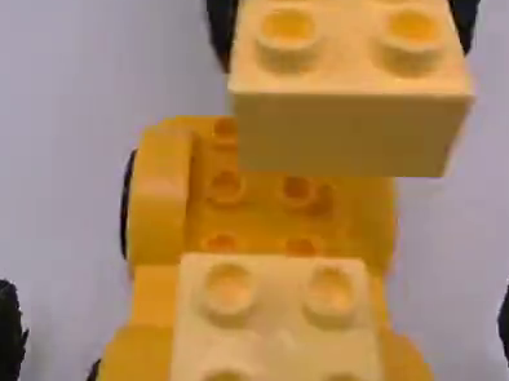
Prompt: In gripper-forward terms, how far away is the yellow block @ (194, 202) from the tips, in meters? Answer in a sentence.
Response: The fingertips would draw even with the yellow block @ (194, 202) after a forward move of 0.022 meters.

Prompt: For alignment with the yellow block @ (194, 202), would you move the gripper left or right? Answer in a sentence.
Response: The lateral correction needed for the yellow block @ (194, 202) is to the left.

